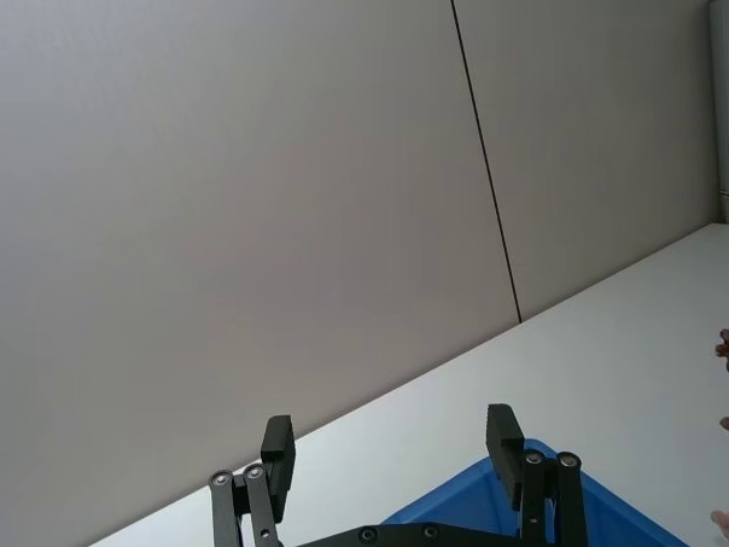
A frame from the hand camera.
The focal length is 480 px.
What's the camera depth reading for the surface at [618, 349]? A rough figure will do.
0.56 m
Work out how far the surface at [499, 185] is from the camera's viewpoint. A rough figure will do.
0.63 m
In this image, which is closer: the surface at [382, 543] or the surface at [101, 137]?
The surface at [382, 543]
